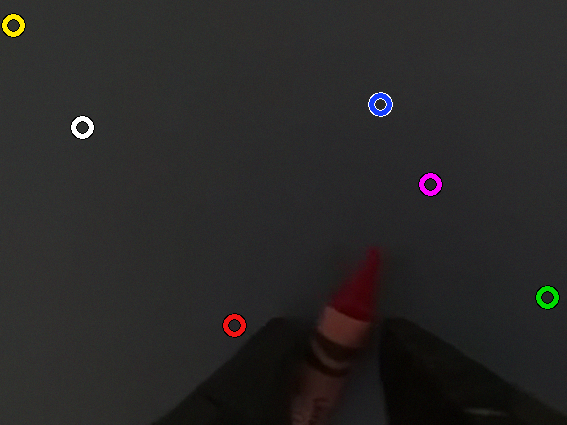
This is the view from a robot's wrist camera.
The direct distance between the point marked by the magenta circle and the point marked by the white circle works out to 68 mm.
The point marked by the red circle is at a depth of 113 mm.
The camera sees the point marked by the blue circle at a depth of 103 mm.
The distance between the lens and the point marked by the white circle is 112 mm.
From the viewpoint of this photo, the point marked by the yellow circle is 112 mm away.
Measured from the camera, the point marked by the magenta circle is 103 mm away.
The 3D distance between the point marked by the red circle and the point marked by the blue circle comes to 51 mm.
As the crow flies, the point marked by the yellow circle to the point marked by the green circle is 114 mm.
